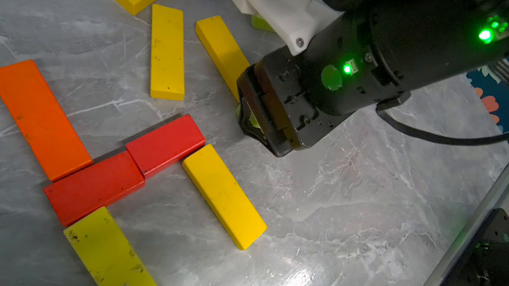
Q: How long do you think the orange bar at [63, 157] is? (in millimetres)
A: 90 mm
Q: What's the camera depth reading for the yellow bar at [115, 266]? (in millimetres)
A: 177 mm
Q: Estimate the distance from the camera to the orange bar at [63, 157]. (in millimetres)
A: 184 mm
